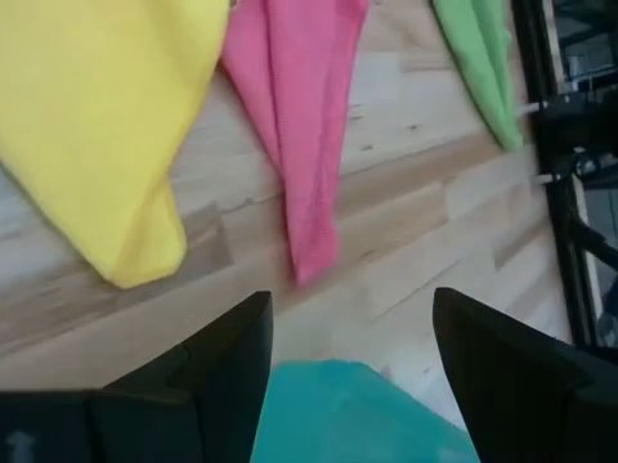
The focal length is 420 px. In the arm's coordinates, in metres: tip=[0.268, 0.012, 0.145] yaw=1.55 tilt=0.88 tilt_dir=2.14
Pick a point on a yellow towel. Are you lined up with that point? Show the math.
Yellow towel: pixel (72, 77)
Spot straight below the gripper: (124, 293)
Gap right in the picture ≈ -0.032 m
Gap up in the picture ≈ 0.102 m
Picture right, in the arm's axes = (cos(yaw), sin(yaw)) = (cos(1.55), sin(1.55)) = (0.021, 1.000)
Picture up, in the arm's axes = (-sin(yaw), cos(yaw)) = (-1.000, 0.021)
Move = gap right × picture right + gap up × picture up = -0.032 × (0.021, 1.000) + 0.102 × (-1.000, 0.021) = (-0.103, -0.030) m
Target = tip + move = (0.268, 0.012) + (-0.103, -0.030) = (0.165, -0.018) m
Distance to move = √((-0.103)² + (-0.030)²) = 0.107 m
Lined up (within 0.02 m)? 0.107 ≥ 0.02, so no
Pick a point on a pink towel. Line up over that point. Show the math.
Pink towel: pixel (290, 45)
Spot straight below the gripper: (124, 293)
Gap right in the picture ≈ 0.094 m
Gap up in the picture ≈ 0.164 m
Picture right, in the arm's axes = (cos(yaw), sin(yaw)) = (cos(1.55), sin(1.55)) = (0.021, 1.000)
Picture up, in the arm's axes = (-sin(yaw), cos(yaw)) = (-1.000, 0.021)
Move = gap right × picture right + gap up × picture up = 0.094 × (0.021, 1.000) + 0.164 × (-1.000, 0.021) = (-0.162, 0.097) m
Target = tip + move = (0.268, 0.012) + (-0.162, 0.097) = (0.106, 0.109) m
Distance to move = √((-0.162)² + 0.097²) = 0.189 m
Lined up before the move (within 0.02 m)? 0.189 ≥ 0.02, so no
